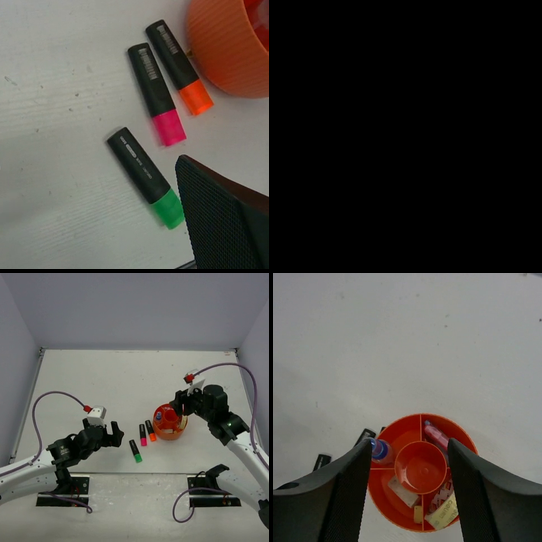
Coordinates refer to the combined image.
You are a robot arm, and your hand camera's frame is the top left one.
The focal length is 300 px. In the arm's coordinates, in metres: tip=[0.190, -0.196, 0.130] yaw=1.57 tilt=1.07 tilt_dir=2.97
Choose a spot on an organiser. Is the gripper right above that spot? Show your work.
Organiser: at (225, 43)
Going straight down, the gripper lands at: (45, 183)
Error right in the picture ≈ 0.141 m
Error up in the picture ≈ 0.121 m
Picture right, in the arm's axes = (cos(yaw), sin(yaw)) = (cos(1.57), sin(1.57)) = (0.001, 1.000)
Picture up, in the arm's axes = (-sin(yaw), cos(yaw)) = (-1.000, 0.001)
Move = error right × picture right + error up × picture up = 0.141 × (0.001, 1.000) + 0.121 × (-1.000, 0.001) = (-0.121, 0.141) m
Target = tip + move = (0.190, -0.196) + (-0.121, 0.141) = (0.069, -0.055) m
Length of the move = √((-0.121)² + 0.141²) = 0.186 m
Lined up (within 0.02 m)? 0.186 ≥ 0.02, so no
